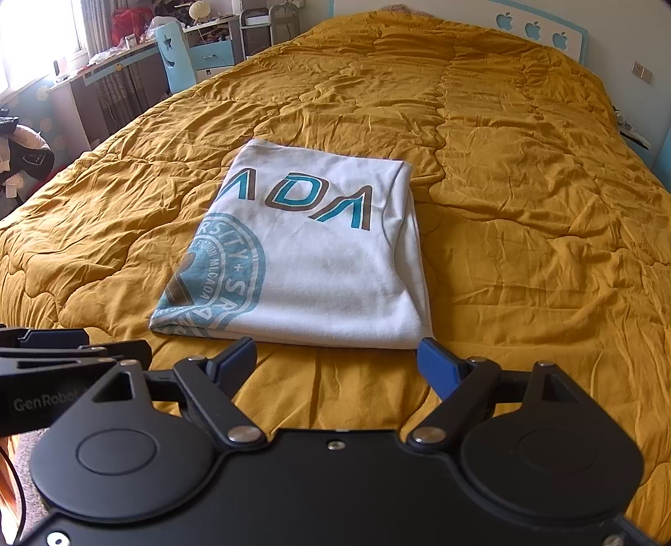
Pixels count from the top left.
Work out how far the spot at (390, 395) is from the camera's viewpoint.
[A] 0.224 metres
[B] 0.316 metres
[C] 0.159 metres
[A]

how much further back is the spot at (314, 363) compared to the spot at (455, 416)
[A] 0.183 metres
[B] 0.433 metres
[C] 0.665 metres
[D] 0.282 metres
[A]

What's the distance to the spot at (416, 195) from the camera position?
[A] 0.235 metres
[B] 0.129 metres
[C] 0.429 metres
[C]

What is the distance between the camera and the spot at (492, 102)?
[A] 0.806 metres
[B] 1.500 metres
[A]

